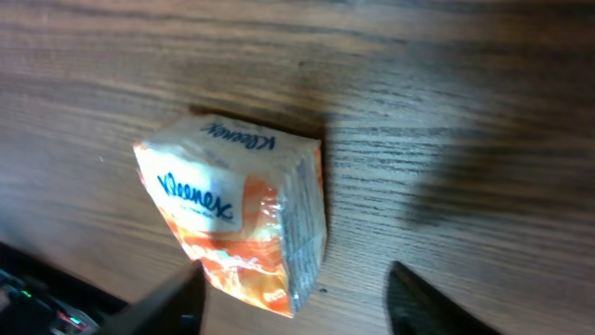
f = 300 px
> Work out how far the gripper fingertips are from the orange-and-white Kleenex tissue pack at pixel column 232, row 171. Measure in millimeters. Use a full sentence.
The straight-line distance between the gripper tips and the orange-and-white Kleenex tissue pack is 41 millimeters.
